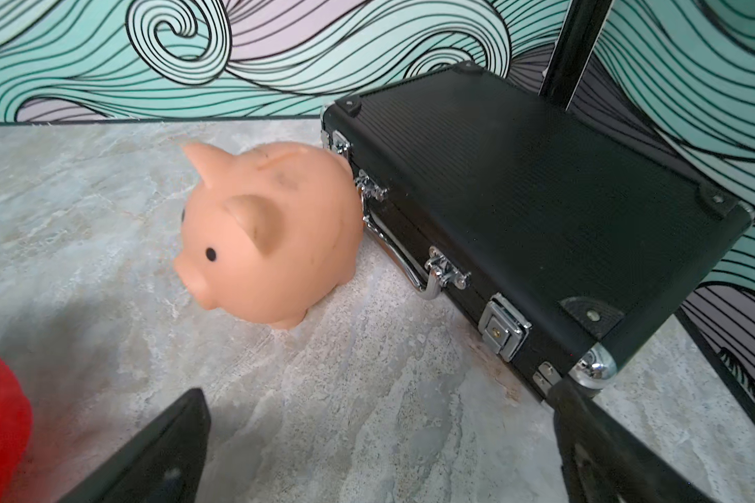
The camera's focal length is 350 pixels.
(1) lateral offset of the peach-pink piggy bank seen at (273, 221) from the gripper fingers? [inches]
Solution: left 2.2 inches
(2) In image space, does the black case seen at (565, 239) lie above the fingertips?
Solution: yes
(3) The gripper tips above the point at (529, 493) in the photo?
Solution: yes
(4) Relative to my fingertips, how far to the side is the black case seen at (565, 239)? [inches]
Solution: right 5.1 inches
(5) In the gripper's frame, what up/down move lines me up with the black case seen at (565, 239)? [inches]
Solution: down 1.4 inches
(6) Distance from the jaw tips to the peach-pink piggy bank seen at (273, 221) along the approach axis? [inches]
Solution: 4.1 inches
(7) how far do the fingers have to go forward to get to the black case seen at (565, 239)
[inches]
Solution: 5.6 inches
